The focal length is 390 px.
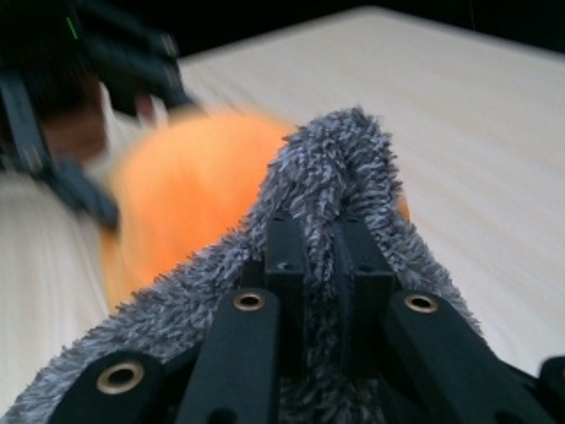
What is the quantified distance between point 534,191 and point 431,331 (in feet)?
0.865

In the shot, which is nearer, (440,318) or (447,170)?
(440,318)

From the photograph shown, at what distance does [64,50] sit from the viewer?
188mm

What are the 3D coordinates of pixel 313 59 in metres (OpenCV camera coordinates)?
(0.040, -0.198, 0.497)

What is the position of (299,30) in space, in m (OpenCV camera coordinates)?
(0.026, -0.281, 0.594)

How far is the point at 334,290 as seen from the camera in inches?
3.37

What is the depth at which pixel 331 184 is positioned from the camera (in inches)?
3.82

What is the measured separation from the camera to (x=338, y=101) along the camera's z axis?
0.402 meters

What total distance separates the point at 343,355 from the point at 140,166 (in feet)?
0.369

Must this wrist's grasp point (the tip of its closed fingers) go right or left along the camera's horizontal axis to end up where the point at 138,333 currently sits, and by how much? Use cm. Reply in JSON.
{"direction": "left", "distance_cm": 3.7}

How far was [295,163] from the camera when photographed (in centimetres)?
10.3

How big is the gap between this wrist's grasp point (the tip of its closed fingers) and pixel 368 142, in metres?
0.034

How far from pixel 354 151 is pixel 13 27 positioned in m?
0.178

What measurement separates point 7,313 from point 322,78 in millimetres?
377

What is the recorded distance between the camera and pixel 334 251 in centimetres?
8.8

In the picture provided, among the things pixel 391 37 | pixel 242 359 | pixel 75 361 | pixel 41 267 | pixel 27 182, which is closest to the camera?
pixel 242 359

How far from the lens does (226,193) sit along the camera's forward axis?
0.130 m

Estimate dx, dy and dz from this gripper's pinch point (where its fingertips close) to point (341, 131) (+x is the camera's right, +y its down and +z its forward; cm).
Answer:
(1.2, -3.1, 0.3)

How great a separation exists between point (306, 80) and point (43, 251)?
12.75 inches

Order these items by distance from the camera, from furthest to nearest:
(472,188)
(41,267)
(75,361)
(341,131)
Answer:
(472,188)
(41,267)
(341,131)
(75,361)

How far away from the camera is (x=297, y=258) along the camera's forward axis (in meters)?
0.075

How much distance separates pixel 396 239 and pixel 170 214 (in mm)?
78

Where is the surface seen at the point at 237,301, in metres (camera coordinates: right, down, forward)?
(-0.008, 0.016, 0.068)

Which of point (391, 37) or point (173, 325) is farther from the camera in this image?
point (391, 37)

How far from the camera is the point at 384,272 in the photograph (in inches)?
2.82

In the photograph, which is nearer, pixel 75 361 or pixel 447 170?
pixel 75 361

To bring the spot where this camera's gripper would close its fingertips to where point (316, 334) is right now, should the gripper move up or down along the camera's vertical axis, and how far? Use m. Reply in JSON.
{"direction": "down", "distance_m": 0.020}
